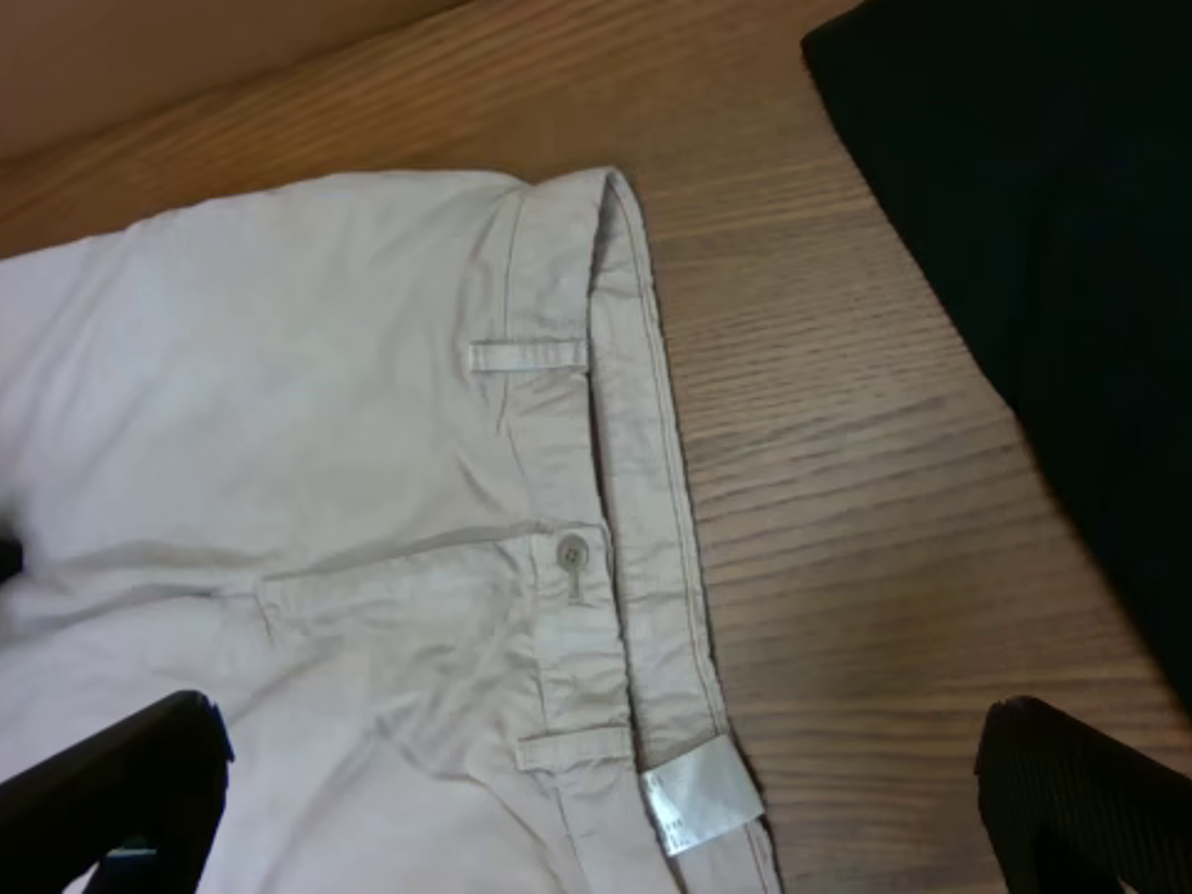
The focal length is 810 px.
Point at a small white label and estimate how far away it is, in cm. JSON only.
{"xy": [704, 803], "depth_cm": 35.9}
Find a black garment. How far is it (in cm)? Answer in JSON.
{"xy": [1123, 152], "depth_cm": 32.2}
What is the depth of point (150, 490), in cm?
46.1
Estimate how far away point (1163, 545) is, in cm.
30.6
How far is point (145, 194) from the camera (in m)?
0.482
